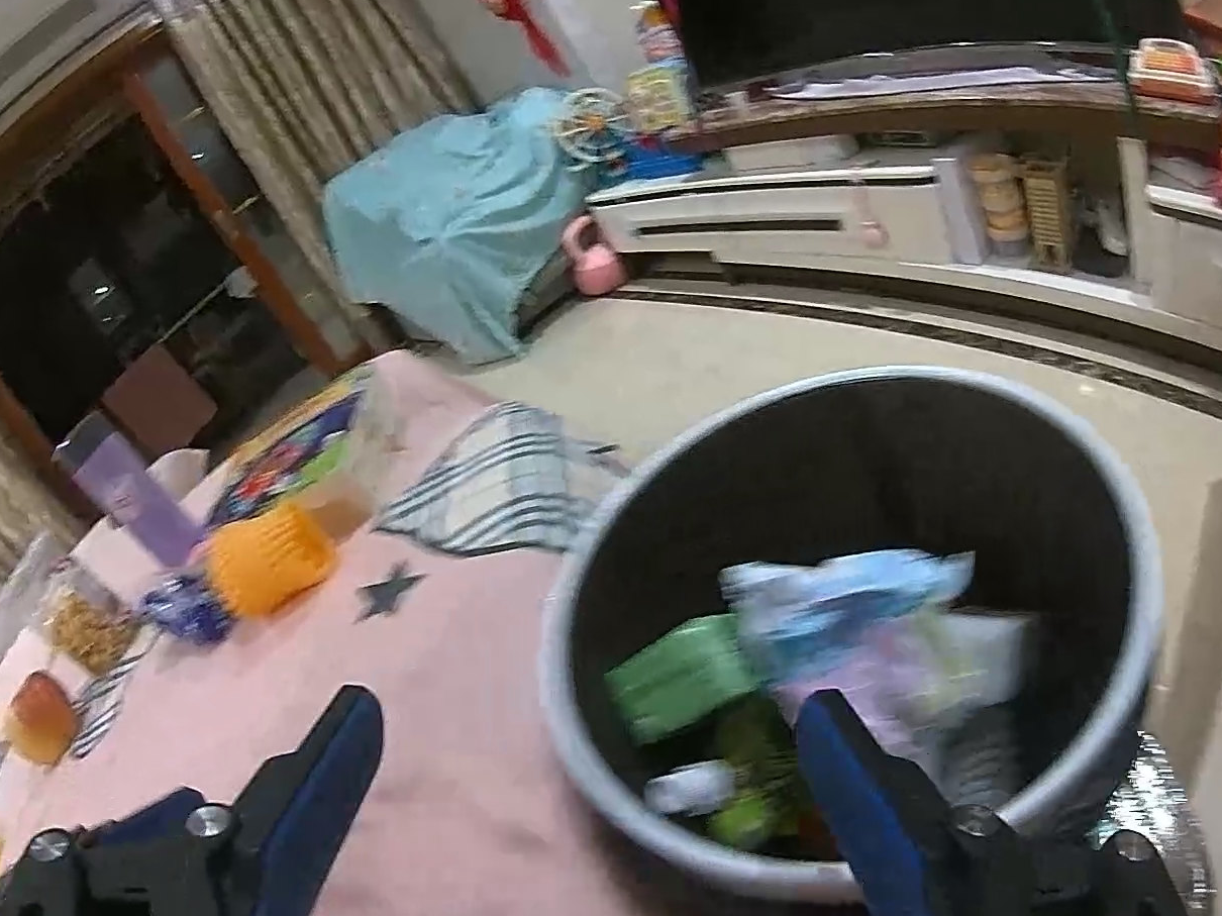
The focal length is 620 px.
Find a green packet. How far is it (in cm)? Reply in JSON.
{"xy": [674, 683], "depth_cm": 21.9}
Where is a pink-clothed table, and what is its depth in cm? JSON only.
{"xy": [472, 844], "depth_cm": 19.8}
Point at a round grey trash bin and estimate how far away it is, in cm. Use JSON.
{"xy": [1108, 481], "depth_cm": 14.1}
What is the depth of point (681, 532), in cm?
26.2
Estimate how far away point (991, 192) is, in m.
0.819
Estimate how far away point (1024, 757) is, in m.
0.177
